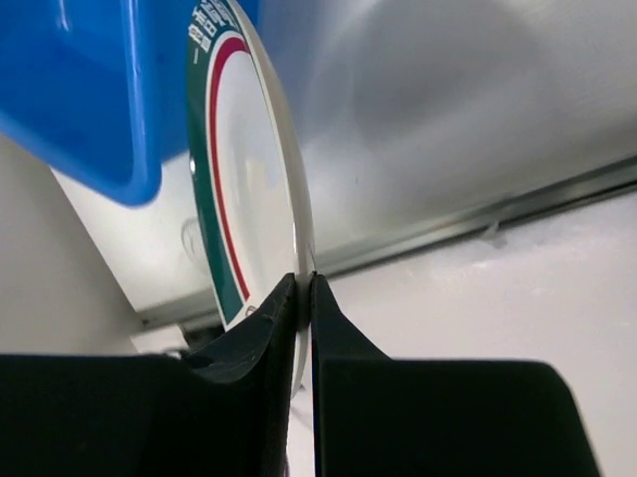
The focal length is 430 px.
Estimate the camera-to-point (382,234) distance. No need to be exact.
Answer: 383 mm or so.
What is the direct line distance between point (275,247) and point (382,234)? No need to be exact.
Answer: It's about 200 mm.
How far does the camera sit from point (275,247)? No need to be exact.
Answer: About 199 mm from the camera.
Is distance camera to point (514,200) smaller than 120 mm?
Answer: No
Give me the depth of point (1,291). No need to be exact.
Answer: About 679 mm.
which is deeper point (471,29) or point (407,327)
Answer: Probably point (407,327).
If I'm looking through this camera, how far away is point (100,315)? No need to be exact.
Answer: About 771 mm from the camera.
